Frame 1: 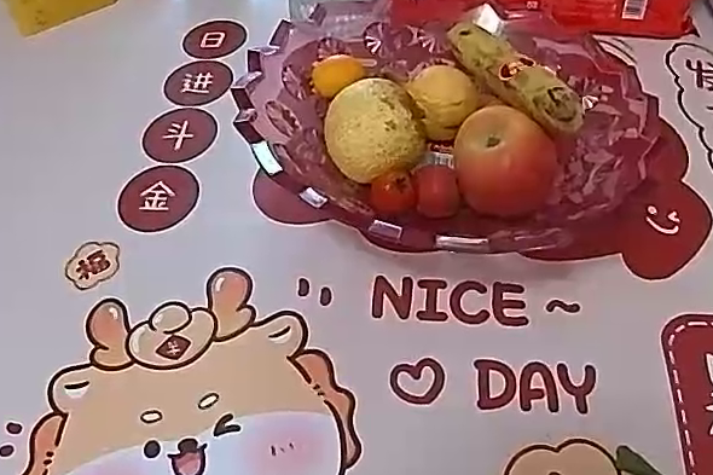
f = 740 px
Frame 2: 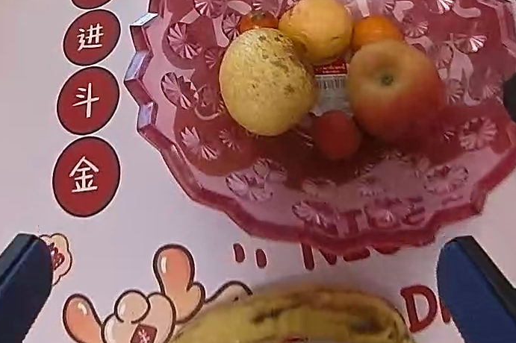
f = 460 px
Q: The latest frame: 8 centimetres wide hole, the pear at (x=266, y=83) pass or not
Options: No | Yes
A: Yes
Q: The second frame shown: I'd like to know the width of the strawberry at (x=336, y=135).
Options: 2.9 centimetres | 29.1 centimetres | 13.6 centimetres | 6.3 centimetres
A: 2.9 centimetres
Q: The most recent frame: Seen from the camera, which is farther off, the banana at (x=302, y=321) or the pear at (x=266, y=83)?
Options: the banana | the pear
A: the pear
